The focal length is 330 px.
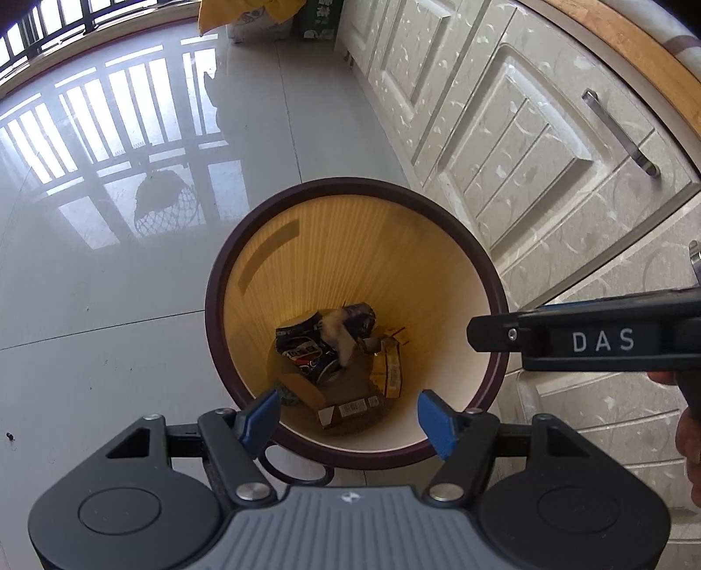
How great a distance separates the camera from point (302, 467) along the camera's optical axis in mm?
430

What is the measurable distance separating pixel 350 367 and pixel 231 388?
0.889 feet

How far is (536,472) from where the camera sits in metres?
0.061

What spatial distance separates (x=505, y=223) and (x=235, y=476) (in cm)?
40.4

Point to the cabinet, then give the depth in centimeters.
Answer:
[504,145], 32.8 centimeters

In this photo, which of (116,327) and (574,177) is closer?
(574,177)

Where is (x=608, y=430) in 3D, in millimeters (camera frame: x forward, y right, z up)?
(241, 262, -112)

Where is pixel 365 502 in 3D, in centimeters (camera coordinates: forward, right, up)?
(5.8, 0.3, -3.6)

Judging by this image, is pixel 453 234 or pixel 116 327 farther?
pixel 116 327

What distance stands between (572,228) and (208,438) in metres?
0.345

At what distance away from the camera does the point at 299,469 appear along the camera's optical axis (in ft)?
1.402

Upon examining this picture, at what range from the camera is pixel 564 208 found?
270 mm

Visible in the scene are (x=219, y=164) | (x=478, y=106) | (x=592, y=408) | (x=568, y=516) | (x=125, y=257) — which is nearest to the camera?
(x=568, y=516)

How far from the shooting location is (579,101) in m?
0.202

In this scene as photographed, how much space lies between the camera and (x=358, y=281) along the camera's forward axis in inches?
17.06

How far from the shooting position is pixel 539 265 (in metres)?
0.322

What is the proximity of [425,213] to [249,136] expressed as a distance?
0.551m

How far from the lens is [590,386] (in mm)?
269

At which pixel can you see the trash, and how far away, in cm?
(333, 364), 44.6 cm
